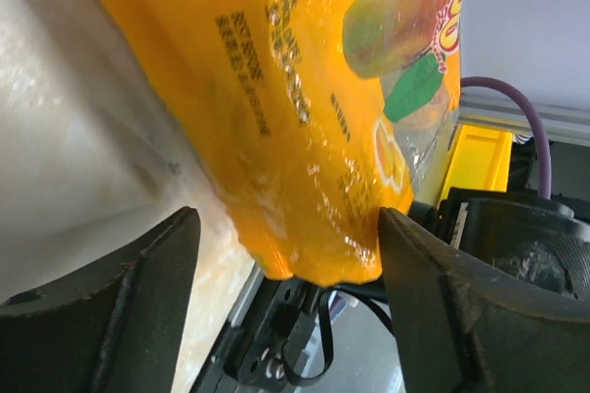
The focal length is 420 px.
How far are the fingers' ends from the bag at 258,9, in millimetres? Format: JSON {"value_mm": 80}
